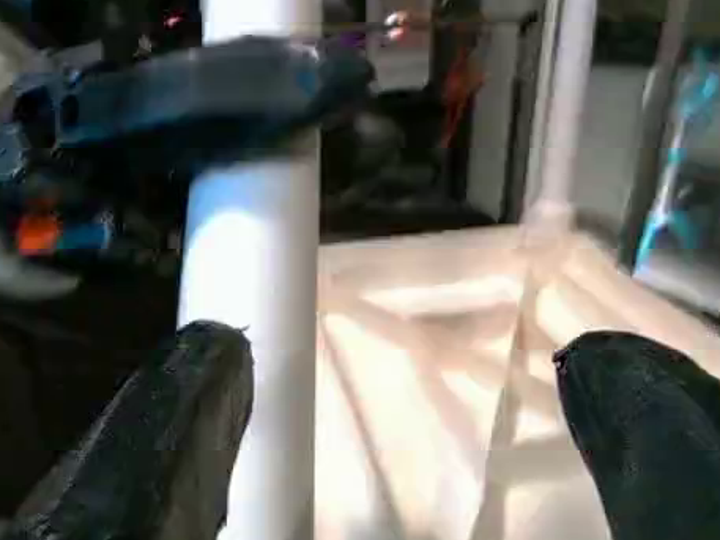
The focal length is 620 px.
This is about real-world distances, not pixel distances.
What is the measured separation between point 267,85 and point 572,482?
28.3cm

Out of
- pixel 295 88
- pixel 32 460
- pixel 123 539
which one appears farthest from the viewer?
pixel 32 460

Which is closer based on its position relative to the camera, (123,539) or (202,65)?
(123,539)

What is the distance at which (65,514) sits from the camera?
0.059m

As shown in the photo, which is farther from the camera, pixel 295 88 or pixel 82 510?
pixel 295 88

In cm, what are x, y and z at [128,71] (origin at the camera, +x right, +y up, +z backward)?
(-5.3, 4.6, -14.5)

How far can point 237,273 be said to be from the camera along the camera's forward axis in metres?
0.149

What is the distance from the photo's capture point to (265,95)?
0.457 feet

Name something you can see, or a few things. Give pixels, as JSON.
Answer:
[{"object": "leg", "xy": [254, 315]}]

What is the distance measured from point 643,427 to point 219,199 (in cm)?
11.1

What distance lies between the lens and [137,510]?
60 mm

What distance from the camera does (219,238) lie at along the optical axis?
151mm

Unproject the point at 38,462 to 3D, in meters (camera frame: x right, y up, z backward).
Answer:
(-0.197, -0.118, -0.378)

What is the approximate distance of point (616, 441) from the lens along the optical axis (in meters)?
0.082

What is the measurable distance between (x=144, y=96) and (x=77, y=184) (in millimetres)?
35

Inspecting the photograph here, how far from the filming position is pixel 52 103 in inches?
6.05

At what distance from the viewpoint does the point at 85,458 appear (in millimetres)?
66

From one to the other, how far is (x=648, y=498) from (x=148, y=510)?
0.192 feet
